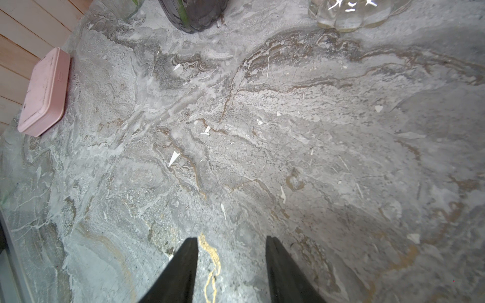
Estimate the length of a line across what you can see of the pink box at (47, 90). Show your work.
Real size ≈ 20.4 cm
Edge pixels: (35, 136), (59, 48)
Size in the image = √((59 − 35)² + (136 − 48)²) = 91 px
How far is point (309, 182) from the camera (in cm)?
13.7
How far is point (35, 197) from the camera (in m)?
0.285
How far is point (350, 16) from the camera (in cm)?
15.8
